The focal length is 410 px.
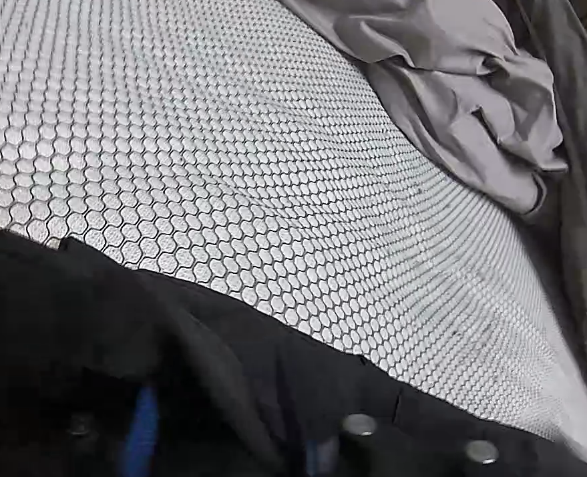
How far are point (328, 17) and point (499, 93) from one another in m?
0.277

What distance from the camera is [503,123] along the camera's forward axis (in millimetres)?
549

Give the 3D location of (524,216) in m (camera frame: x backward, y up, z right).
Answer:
(-0.673, 0.041, 0.426)

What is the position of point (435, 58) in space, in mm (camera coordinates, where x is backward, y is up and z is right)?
(-501, 239, 199)

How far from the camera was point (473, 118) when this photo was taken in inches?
21.31

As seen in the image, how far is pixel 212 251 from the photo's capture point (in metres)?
0.208

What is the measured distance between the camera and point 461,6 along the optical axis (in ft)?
1.628

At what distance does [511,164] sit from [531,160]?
0.034 metres

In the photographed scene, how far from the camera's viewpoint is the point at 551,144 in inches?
22.44

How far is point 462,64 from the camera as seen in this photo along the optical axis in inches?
20.04

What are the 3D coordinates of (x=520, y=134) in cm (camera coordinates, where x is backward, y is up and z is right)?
(-55.4, 15.7, 35.4)

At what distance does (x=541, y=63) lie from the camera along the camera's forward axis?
1.768ft

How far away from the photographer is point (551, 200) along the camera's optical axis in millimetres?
649

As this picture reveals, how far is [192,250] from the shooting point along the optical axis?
20.1 centimetres
